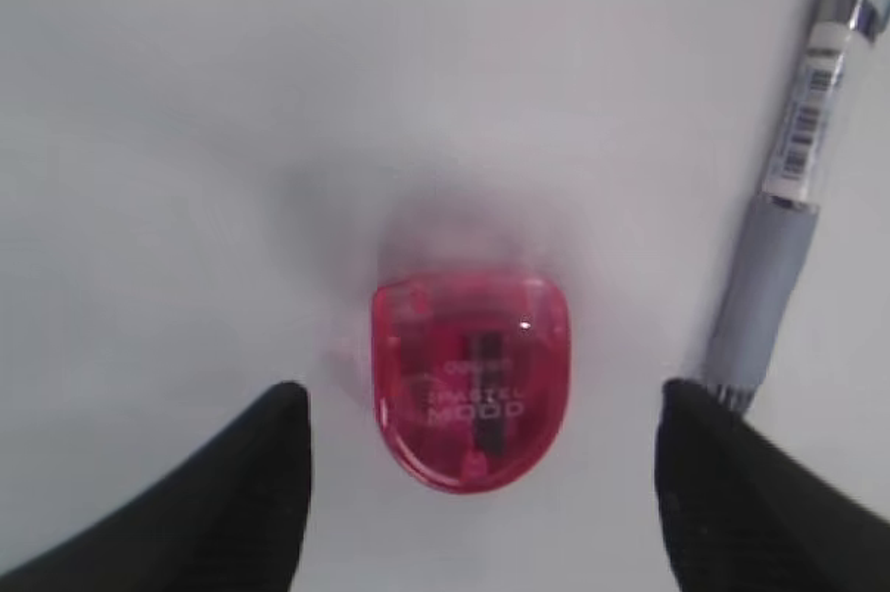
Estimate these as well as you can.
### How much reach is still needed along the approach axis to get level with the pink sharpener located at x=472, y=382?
0.012m

